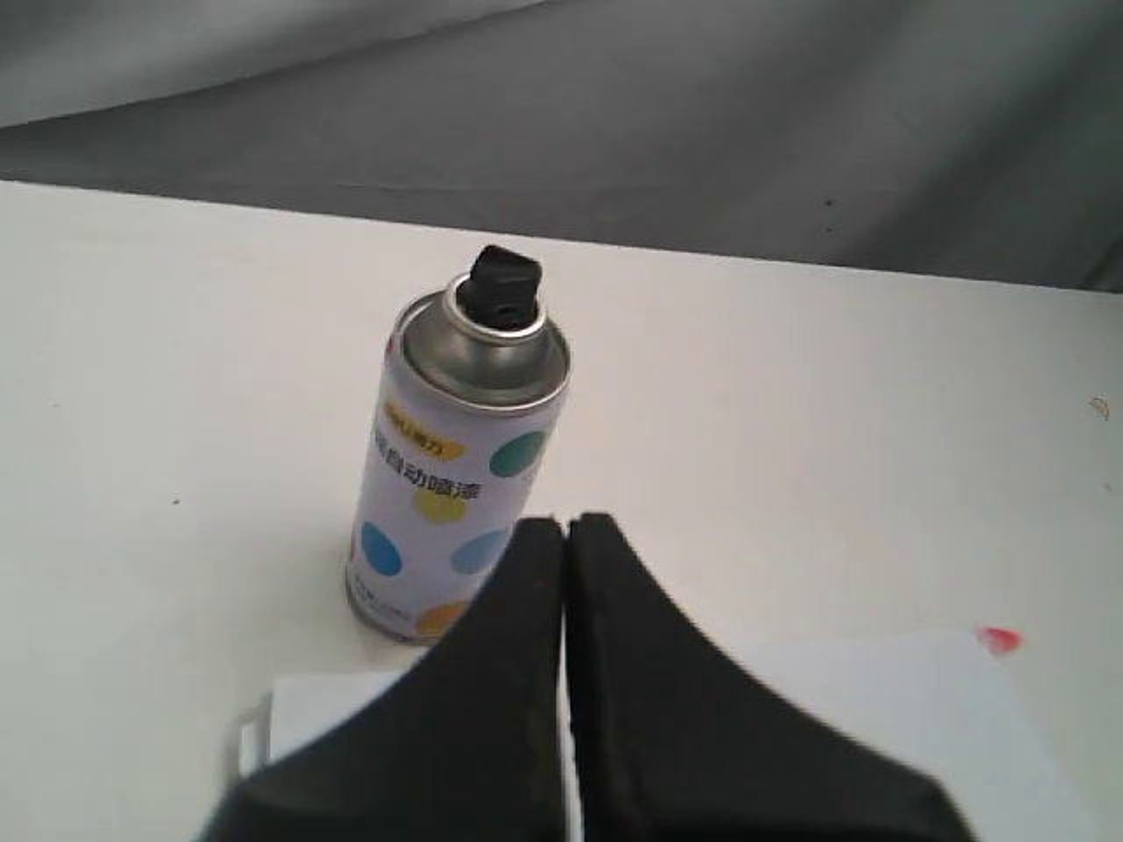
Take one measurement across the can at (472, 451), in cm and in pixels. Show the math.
True span ~ 5.4 cm
Edge pixels: (376, 415), (533, 474)
Span in pixels = sqrt((533 - 376)**2 + (474 - 415)**2) = 168 px
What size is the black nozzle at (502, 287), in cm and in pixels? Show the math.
True span ~ 2.3 cm
Edge pixels: (489, 327), (514, 253)
Span in pixels = sqrt((514 - 489)**2 + (327 - 253)**2) = 78 px
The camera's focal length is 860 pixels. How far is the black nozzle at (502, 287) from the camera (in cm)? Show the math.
Depth = focal length * true span / span in pixels = 860 * 2.3 / 78 = 25.4 cm
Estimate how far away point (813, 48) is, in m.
0.804
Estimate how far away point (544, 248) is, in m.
0.553
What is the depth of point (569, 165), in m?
0.838
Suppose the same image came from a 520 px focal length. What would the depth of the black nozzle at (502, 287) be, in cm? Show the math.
Depth = focal length * true span / span in pixels = 520 * 2.3 / 78 = 15.3 cm
